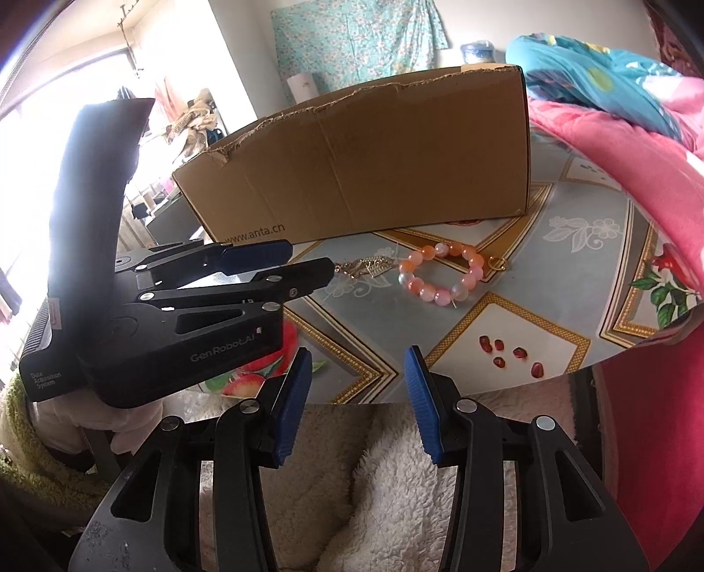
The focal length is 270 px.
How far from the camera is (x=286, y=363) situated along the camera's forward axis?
14.9cm

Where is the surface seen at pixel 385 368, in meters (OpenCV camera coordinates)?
(0.013, 0.039, 0.129)

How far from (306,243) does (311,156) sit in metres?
0.083

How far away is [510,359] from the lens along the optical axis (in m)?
0.110

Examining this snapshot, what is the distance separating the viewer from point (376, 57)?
1481 mm

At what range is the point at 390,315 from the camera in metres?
0.152

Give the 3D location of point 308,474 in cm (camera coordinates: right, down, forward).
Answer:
(-2.4, 8.7, 10.4)

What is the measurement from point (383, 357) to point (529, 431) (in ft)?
0.269

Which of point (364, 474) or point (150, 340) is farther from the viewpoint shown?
point (364, 474)

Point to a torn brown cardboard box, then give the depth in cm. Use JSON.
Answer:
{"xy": [364, 162], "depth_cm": 17.0}

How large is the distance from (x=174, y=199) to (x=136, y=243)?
44.34 inches

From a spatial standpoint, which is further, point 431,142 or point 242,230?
point 242,230

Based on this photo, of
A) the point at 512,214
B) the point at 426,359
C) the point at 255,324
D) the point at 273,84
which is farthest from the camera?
the point at 273,84

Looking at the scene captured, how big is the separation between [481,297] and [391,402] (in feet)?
0.246

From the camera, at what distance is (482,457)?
0.177 feet

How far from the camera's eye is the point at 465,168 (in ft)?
0.521

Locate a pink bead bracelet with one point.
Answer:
(416, 286)

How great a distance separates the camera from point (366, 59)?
1.505m

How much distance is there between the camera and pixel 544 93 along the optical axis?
321 mm
